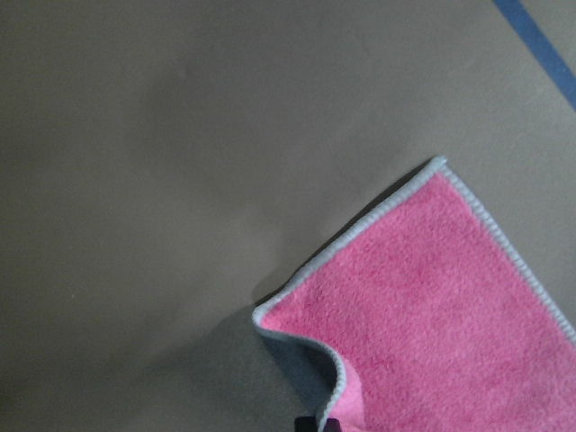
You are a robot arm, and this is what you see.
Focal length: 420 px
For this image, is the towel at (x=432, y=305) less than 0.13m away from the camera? Nope
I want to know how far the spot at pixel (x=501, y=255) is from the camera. It's roughly 0.222m from the lens.
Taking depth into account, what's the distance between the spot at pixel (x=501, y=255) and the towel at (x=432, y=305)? That's roughly 0.045m.
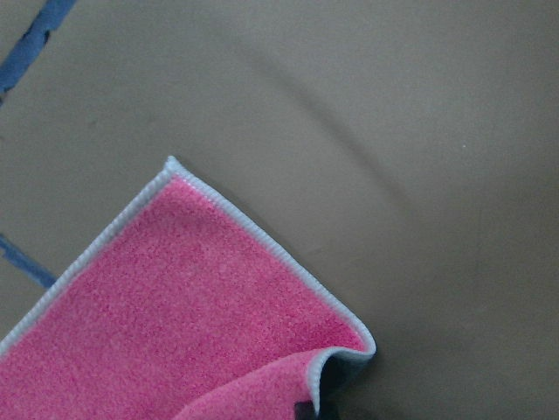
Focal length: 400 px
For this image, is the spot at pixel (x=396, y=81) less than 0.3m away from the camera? Yep
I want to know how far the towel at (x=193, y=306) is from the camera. It's roughly 0.215m from the lens.
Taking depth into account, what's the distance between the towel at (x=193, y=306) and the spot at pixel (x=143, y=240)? That's roughly 0.044m.
